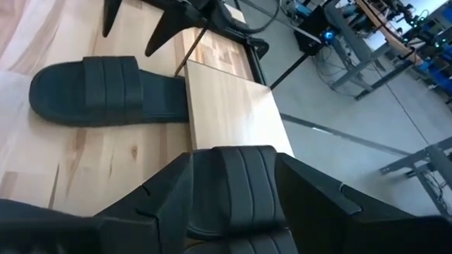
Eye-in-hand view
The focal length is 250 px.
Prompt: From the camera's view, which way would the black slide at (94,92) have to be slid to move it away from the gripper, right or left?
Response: Left.

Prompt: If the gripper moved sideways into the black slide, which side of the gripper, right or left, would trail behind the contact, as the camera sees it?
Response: Right.

